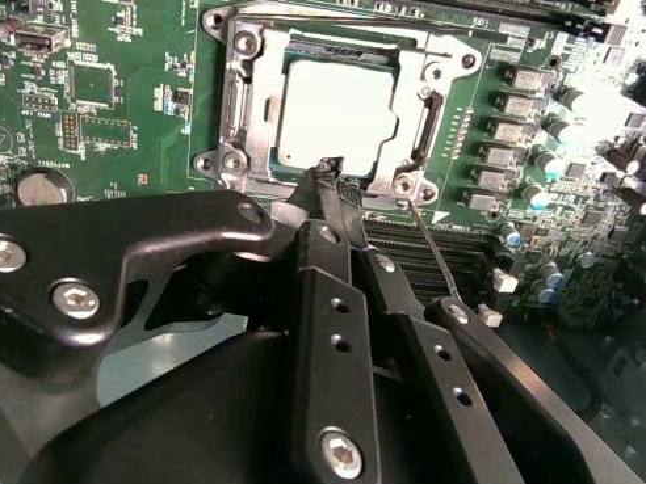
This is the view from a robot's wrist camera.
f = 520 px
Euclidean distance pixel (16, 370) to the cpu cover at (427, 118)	17.1 cm.
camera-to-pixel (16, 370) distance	6.6 cm.
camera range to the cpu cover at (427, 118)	20.2 cm.
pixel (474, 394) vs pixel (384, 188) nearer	Pixel (474, 394).
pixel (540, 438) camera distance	9.5 cm.
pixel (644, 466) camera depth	20.2 cm.
